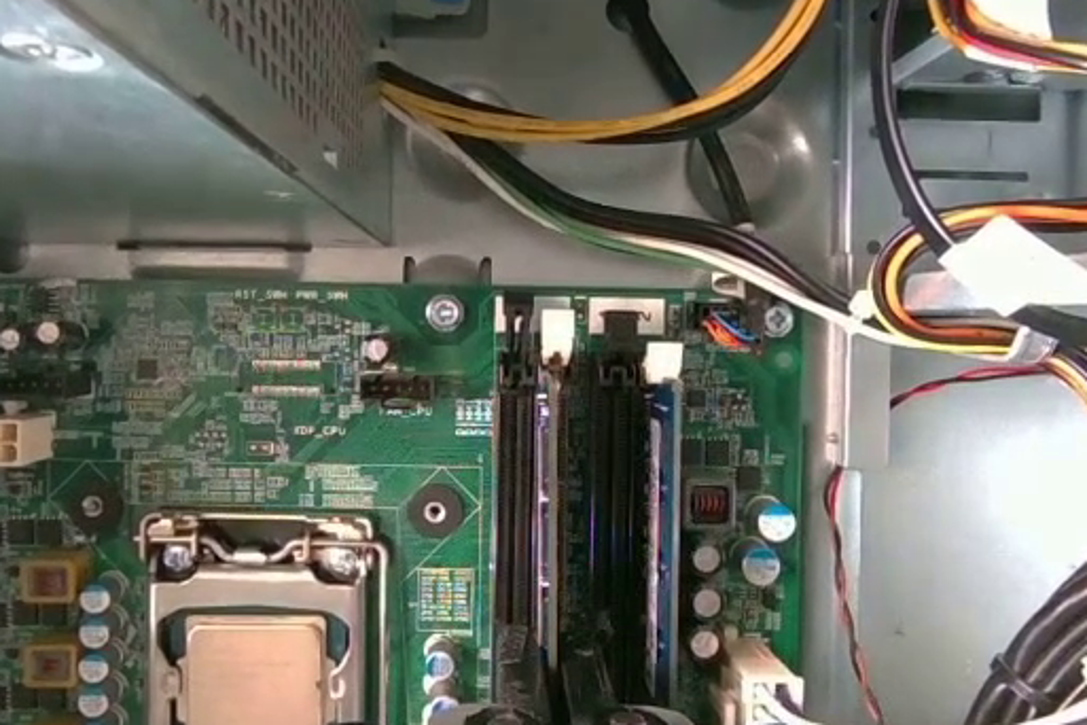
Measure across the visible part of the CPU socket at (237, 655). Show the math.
Physical span ≈ 5.0 cm
Endpoints: (148, 659), (386, 651)
Span in pixels = √((386 − 148)² + (659 − 651)²) = 238 px
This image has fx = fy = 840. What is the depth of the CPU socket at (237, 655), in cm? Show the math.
Distance from the camera = focal length × physical span / span in pixels = 840 × 5.0 / 238 = 17.6 cm
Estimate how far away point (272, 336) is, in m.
0.18
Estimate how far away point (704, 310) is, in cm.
18.1
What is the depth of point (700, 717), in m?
0.17
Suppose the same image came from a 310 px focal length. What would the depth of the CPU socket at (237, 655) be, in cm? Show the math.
Distance from the camera = focal length × physical span / span in pixels = 310 × 5.0 / 238 = 6.5 cm
